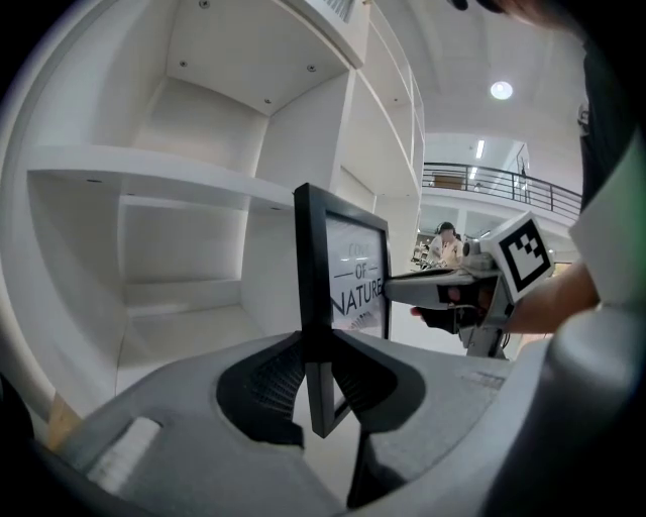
### The spot at <206, 166> further away than the spot at <273, 262>?
No

### the camera and the spot at <237, 295> less than 620 mm apart?
Yes

### Let me know the depth of the spot at <328, 211>. Report lengths in mm.
The camera is 115 mm from the spot at <328, 211>.

### From where this photo was taken, how far away is the spot at <182, 297>, in mm?
Looks like 255 mm.

### Which is closest to the camera between the spot at <406, 128> and the spot at <449, 165>?
The spot at <406, 128> is closest.

### Estimate how far the spot at <206, 166> lies from the spot at <449, 165> in the physical scene. Report lengths in mm.
Roughly 5354 mm.

